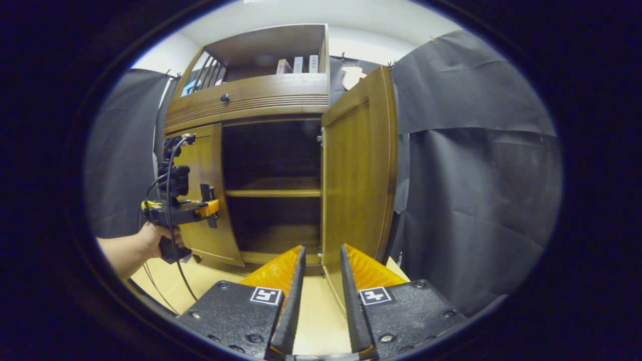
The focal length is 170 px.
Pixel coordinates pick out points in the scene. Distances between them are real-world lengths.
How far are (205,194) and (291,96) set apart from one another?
35.3 centimetres

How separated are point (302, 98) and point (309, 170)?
1.223 feet

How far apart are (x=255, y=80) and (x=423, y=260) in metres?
1.16

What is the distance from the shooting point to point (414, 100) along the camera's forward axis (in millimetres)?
670

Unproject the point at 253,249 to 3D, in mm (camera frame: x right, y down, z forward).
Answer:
(-278, 300, 559)

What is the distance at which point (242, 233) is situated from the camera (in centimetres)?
66.0

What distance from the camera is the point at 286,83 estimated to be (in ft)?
1.08

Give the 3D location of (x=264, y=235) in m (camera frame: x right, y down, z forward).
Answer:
(-0.264, 0.269, 0.668)

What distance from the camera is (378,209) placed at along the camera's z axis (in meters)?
0.14

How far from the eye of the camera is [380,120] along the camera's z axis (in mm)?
125

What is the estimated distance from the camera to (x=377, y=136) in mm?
135

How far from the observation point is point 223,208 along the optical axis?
383mm

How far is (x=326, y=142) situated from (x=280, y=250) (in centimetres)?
49.9

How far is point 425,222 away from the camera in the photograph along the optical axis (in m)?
0.70

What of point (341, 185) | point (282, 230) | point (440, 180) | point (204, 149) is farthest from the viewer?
point (282, 230)

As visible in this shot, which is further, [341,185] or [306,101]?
[306,101]

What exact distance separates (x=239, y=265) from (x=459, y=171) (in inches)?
36.66

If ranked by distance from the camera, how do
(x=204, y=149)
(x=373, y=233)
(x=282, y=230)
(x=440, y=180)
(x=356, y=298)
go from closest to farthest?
1. (x=356, y=298)
2. (x=373, y=233)
3. (x=204, y=149)
4. (x=440, y=180)
5. (x=282, y=230)

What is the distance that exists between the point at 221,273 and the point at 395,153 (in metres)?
0.71

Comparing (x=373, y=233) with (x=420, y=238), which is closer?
(x=373, y=233)

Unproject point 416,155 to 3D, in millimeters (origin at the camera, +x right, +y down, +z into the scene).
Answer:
(522, -180, 768)

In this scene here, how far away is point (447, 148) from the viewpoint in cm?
51.7

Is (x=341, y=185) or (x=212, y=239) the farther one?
(x=212, y=239)
